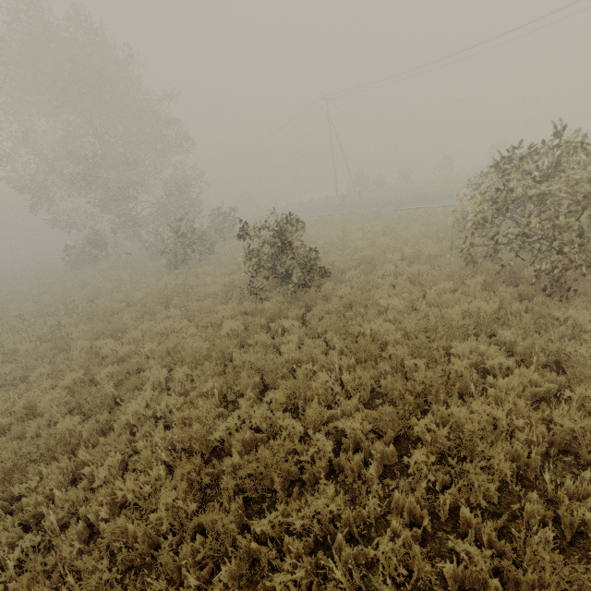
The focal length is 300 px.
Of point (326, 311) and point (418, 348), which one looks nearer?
point (418, 348)

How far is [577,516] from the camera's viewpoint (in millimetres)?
2957

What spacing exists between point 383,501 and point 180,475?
2708 mm

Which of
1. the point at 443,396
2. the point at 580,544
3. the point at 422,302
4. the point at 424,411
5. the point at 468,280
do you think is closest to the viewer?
the point at 580,544

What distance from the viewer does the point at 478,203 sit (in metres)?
8.46

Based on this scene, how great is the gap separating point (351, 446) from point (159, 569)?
277cm

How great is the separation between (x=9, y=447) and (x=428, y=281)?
1002cm

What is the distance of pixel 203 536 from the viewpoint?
3.61 meters

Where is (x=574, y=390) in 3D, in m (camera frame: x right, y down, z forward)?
(3.98, 1.35, 4.21)

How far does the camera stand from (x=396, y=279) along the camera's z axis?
10312mm

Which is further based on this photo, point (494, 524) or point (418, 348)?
point (418, 348)

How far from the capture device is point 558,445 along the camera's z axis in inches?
148

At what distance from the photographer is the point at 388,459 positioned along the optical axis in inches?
163

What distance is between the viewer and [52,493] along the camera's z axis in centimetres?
488

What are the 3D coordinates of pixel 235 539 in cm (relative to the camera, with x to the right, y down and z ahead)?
(-73, 294, 356)

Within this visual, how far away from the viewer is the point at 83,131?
25.4 metres

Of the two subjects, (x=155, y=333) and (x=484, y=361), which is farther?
(x=155, y=333)

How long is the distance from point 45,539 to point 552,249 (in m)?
10.8

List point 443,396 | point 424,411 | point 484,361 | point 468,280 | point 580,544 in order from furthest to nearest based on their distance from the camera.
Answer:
1. point 468,280
2. point 484,361
3. point 424,411
4. point 443,396
5. point 580,544

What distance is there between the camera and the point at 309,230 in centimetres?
1969

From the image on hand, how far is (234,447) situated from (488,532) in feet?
11.1

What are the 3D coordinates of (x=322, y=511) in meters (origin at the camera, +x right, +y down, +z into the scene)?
(0.30, 2.41, 3.30)
